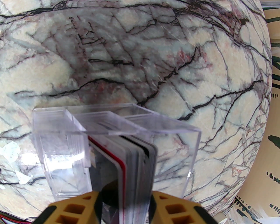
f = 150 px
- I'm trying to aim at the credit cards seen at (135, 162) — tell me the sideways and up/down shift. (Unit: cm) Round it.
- 0 centimetres to the right; 3 centimetres up.
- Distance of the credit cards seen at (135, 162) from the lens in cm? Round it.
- 7 centimetres.
